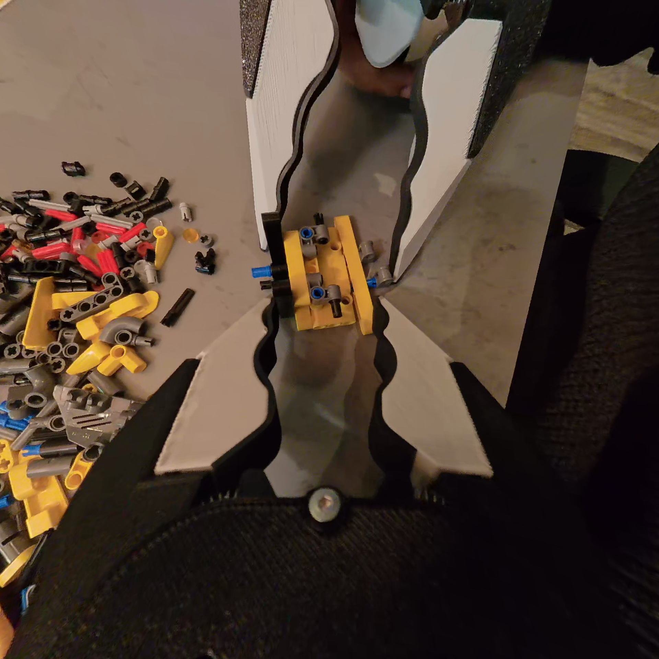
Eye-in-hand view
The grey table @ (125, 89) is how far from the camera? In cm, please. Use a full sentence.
From the viewpoint of this photo, the grey table @ (125, 89) is 18.0 cm away.

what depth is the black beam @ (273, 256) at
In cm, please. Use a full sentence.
From the lens, the black beam @ (273, 256) is about 14.0 cm away.

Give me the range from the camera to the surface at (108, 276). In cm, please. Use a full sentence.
Relative to the camera, the surface at (108, 276) sits at a depth of 14.5 cm.

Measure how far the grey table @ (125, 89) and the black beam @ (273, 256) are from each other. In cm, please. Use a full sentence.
The direct distance between the grey table @ (125, 89) and the black beam @ (273, 256) works out to 16.4 cm.

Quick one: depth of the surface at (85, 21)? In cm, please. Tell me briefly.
The surface at (85, 21) is at a depth of 19.1 cm.

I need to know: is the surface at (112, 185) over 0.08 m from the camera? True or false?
True.

